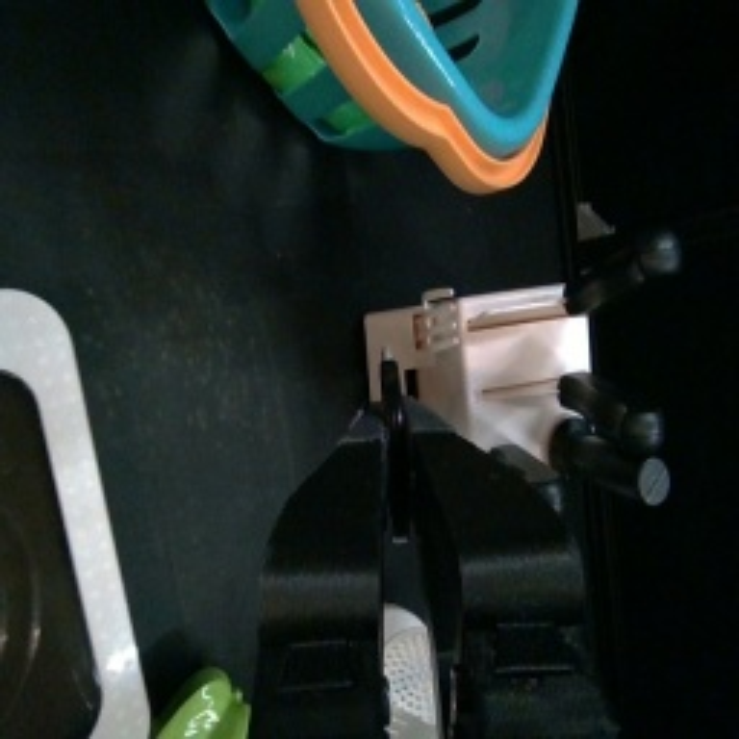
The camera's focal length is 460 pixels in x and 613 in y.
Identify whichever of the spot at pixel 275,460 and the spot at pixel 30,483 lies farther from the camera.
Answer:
the spot at pixel 275,460
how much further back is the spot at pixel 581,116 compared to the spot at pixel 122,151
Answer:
0.237 metres
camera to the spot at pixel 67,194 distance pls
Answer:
0.196 metres
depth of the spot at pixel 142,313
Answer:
0.214 metres
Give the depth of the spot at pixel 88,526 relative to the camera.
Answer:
0.195 metres
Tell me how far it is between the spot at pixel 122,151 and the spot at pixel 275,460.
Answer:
0.138 metres
